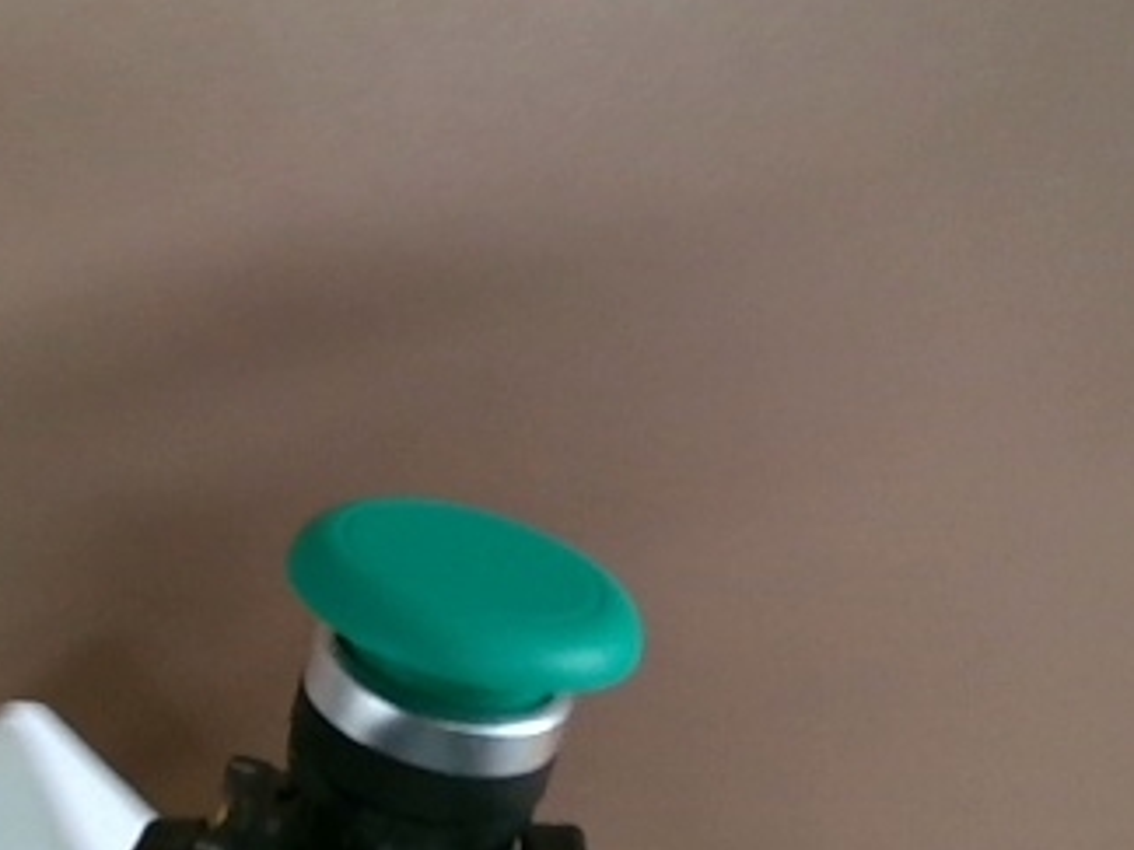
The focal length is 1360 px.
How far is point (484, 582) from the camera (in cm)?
14.2
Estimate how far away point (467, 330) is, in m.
0.386
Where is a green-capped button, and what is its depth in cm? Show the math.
Pixel: (470, 617)
Endpoints: (291, 579), (641, 649)
Apparent size = √((641 − 291)² + (649 − 579)²) = 357 px
Physical size ≈ 3.7 cm
Depth = focal length × physical size / apparent size = 1360 × 3.7 / 357 = 14.1 cm
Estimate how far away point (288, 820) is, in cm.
15.0
